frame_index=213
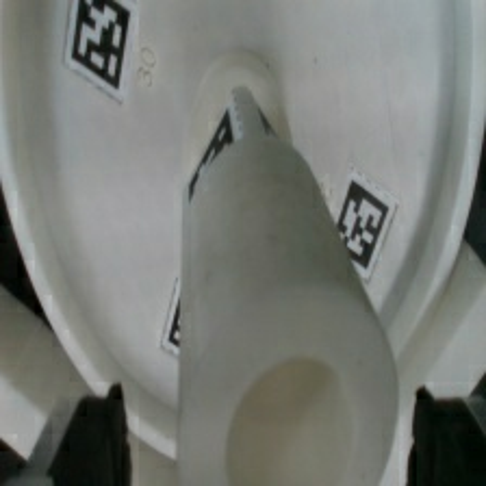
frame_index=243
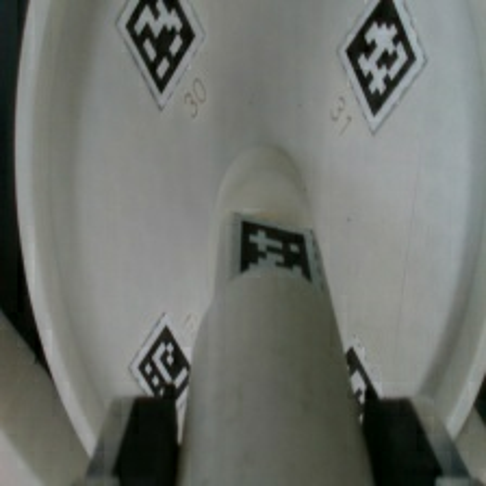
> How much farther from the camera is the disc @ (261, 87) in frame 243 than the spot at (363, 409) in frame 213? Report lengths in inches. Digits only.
3.0
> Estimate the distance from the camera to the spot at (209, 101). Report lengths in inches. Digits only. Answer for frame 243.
5.7
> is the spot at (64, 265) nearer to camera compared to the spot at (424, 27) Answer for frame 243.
no
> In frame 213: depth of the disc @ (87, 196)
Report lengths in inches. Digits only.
6.2
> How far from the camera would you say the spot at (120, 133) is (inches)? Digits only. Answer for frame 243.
5.8
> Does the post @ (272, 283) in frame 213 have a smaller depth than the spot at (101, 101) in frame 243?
yes
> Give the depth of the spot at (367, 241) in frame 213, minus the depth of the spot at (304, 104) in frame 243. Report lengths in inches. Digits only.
0.9
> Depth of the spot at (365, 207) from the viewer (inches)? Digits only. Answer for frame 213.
6.4
